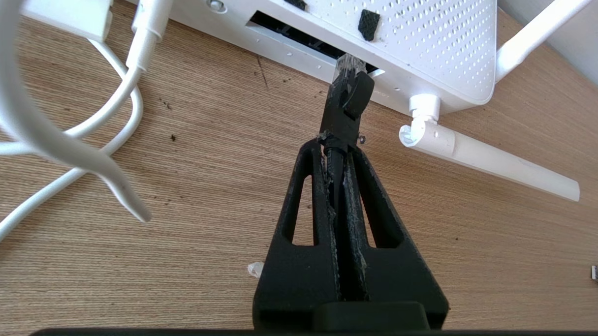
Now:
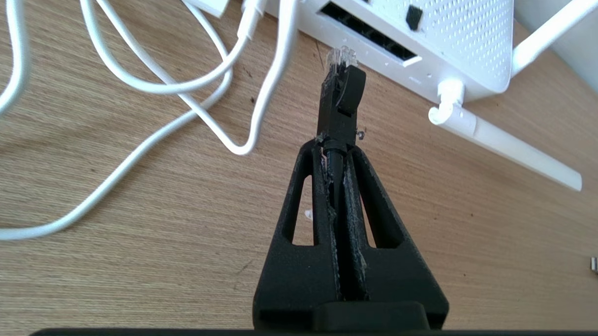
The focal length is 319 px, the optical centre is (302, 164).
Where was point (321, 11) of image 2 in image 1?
[253, 22]
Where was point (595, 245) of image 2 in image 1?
[596, 252]
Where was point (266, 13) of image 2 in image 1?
[189, 27]
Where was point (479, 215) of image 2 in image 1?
[465, 238]
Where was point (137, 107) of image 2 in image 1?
[5, 165]
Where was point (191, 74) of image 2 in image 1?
[85, 113]
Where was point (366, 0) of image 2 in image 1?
[303, 7]
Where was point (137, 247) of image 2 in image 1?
out of view
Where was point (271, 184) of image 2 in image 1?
[201, 238]
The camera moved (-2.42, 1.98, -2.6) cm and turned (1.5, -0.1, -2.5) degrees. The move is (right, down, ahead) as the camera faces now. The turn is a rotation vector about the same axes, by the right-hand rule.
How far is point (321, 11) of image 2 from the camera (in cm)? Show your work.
In image 1: (253, 22)
Lens distortion: small
With the camera's turn undone = (253, 22) rotated by (-1.5, 0.1, 2.5) degrees = (260, 30)
Disparity in x = 260 - 321 = -61 px
Pixels from centre = 260 - 302 = -42 px
Depth = (focal length * move right - pixels from centre * move ahead) / disparity = (319 * (-2.42) - (-42) * (-2.6)) / (-61) = (-771.98 - 109.2) / (-61) = -881.18 / (-61) = 14.4 cm
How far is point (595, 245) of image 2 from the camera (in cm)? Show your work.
In image 1: (596, 252)
Lens distortion: small
With the camera's turn undone = (596, 252) rotated by (-1.5, 0.1, 2.5) degrees = (595, 274)
Disparity in y = 274 - 245 = 29 px
Pixels from centre = 274 - 164 = 110 px
Depth = (focal length * move down - pixels from centre * move ahead) / disparity = (319 * 1.98 - 110 * (-2.6)) / 29 = (631.62 - (-286)) / 29 = 917.62 / 29 = 31.6 cm
